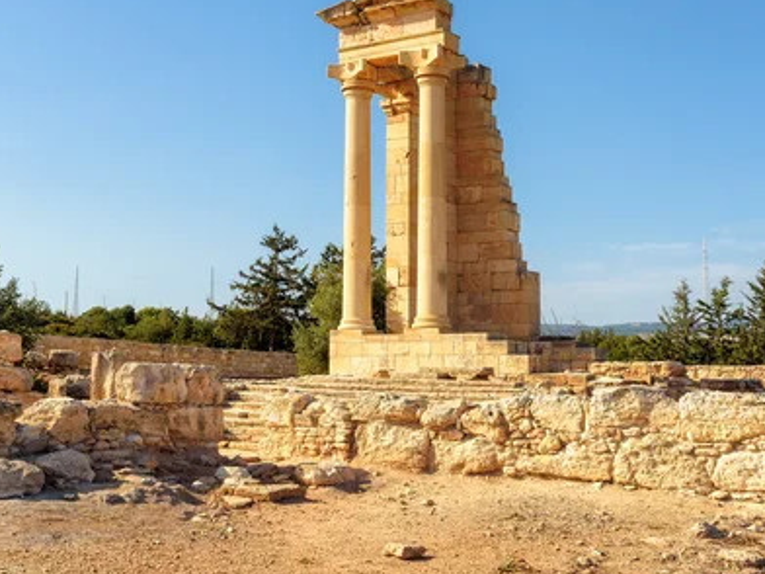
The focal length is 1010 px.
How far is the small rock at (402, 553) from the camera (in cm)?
671.9
